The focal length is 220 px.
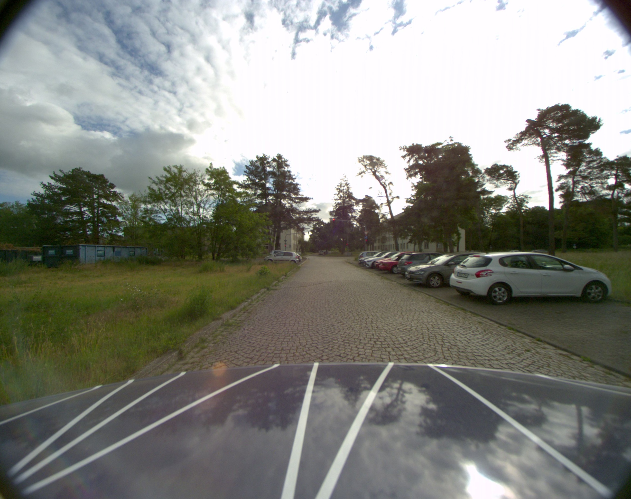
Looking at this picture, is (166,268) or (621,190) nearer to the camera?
(166,268)

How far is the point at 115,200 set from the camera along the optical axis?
153ft

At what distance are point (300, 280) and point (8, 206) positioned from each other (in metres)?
76.7

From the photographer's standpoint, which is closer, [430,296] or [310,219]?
[430,296]

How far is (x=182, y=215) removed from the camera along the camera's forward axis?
22.1 meters

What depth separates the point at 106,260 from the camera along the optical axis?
16048 millimetres

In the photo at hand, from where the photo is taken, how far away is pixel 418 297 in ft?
28.5

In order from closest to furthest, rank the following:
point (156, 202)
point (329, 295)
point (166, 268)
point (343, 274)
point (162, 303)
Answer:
point (162, 303) → point (329, 295) → point (343, 274) → point (166, 268) → point (156, 202)

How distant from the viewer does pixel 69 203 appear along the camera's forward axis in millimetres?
41632

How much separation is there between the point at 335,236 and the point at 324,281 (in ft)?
176

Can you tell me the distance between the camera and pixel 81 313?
5681mm

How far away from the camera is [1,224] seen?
47.1 metres

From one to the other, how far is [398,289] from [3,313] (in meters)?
12.6

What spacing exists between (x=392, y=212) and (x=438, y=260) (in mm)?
33962

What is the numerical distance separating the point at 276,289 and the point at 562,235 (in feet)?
195

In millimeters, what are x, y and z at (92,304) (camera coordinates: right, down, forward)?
(-6574, 1530, 6498)

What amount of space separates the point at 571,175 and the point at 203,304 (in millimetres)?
68486

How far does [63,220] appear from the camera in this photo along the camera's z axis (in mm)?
41258

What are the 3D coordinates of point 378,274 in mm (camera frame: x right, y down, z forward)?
(4549, 1660, 16298)

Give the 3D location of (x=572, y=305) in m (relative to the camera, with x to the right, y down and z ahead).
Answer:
(7.79, 1.62, 6.75)

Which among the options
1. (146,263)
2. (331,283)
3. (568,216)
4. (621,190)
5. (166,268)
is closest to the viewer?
(331,283)

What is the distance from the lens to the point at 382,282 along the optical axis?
41.3 feet

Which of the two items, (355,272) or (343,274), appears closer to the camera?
(343,274)
